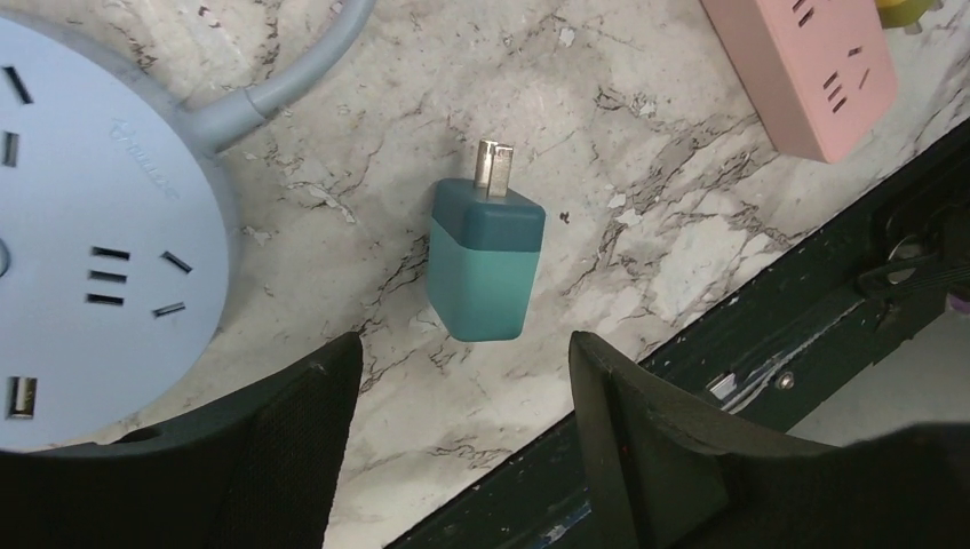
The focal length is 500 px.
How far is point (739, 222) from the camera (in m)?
0.238
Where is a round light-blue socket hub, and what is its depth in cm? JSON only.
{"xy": [92, 229], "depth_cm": 11.9}
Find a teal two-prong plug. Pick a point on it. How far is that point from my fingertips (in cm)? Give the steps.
Where the fingertips would meet: at (465, 342), depth ≈ 14.9 cm
Teal two-prong plug: at (485, 265), depth ≈ 14.9 cm
Forward = object depth - fingertip depth = 14.9 - 14.9 = 0.0 cm
Right of the fingertips ≈ 0.6 cm
Down from the fingertips ≈ -2.3 cm
Total distance = √(forward² + right² + down²) = √(0.0² + 0.6² + (-2.3)²) = 2.4 cm
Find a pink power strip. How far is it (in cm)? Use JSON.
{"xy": [819, 68], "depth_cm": 18.7}
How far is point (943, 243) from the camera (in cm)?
29.0
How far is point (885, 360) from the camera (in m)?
0.328
